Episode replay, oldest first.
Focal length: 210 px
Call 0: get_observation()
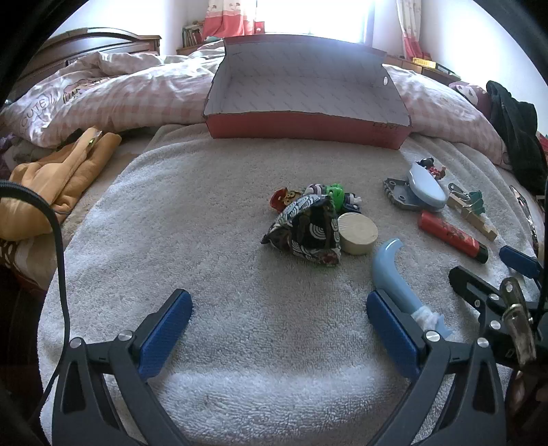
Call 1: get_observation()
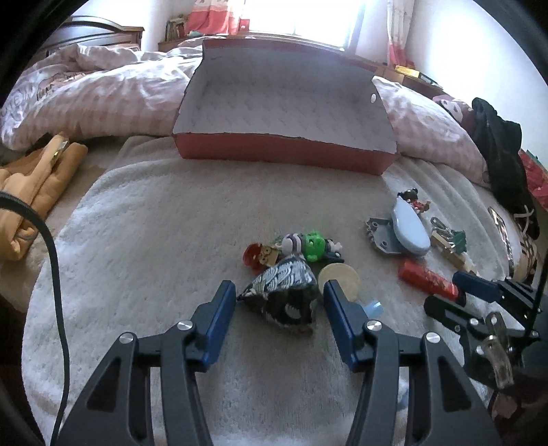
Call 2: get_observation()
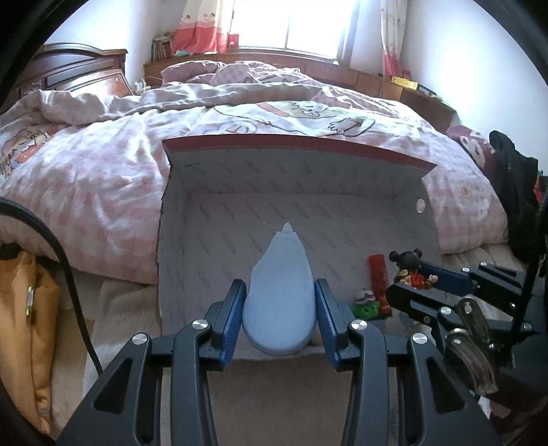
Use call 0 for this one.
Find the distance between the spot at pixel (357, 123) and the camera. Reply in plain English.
I'd say 223 mm.

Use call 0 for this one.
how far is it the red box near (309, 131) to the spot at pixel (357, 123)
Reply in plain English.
Around 63 mm.

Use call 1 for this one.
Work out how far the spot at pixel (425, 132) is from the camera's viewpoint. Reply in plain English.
Roughly 315 mm from the viewpoint.

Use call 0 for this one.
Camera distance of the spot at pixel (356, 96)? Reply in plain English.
295 mm, roughly.

